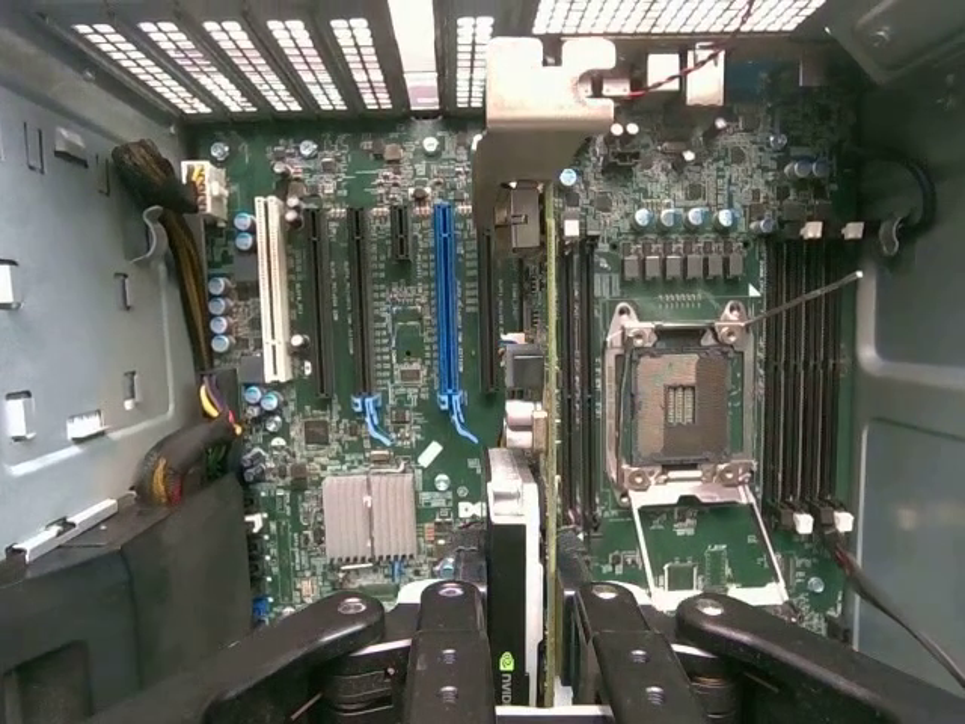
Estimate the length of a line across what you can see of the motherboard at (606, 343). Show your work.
True size ≈ 31.8 cm
Opposite edges: (212, 337), (850, 348)
Size in pixels = √((850 - 212)² + (348 - 337)²) = 638 px
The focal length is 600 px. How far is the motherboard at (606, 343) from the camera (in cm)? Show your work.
Depth = focal length × true size / size in pixels = 600 × 31.8 / 638 = 29.9 cm
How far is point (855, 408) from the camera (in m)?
0.303
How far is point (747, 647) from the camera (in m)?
0.091
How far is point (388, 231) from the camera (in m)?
0.289
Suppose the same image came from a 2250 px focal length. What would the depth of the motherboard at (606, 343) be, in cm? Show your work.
Depth = focal length × true size / size in pixels = 2250 × 31.8 / 638 = 112.1 cm
